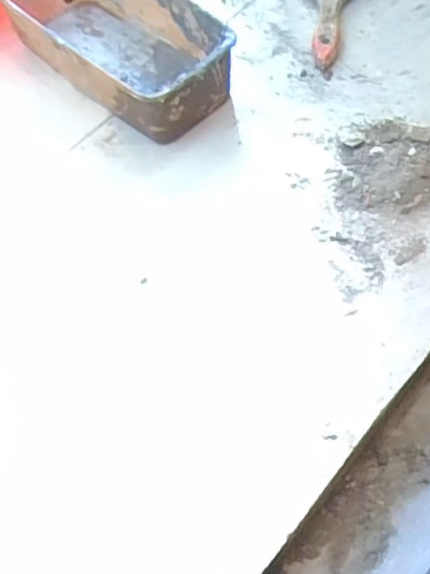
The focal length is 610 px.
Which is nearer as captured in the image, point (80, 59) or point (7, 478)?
point (7, 478)

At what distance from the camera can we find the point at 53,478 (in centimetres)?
45.3

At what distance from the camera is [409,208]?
1.781 feet

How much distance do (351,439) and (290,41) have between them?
432mm

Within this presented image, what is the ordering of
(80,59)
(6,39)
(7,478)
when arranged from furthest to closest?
(6,39) → (80,59) → (7,478)

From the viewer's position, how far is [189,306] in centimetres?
51.4

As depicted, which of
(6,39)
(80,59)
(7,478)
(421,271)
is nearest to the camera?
(7,478)

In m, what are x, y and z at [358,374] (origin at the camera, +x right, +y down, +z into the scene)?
(0.112, 0.069, 0.470)

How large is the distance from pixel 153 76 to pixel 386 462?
0.445 metres

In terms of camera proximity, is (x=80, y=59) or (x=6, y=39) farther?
(x=6, y=39)

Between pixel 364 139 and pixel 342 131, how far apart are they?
2.5cm

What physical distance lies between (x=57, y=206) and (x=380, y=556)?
415 millimetres

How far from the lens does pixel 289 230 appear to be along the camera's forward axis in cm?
54.5

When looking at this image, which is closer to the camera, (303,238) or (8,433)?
(8,433)

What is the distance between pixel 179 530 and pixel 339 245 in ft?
0.880

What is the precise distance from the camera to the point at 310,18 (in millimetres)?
676

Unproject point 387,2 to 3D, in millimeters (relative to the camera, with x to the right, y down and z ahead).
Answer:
(190, -311, 677)

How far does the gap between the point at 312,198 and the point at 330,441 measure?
22.4cm

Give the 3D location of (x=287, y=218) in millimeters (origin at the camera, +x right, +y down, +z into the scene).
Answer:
(66, -61, 551)

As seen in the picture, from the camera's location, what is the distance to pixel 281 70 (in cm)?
64.6

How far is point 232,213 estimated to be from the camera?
0.559m

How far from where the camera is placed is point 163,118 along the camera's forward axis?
0.574m

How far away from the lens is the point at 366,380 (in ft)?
1.534
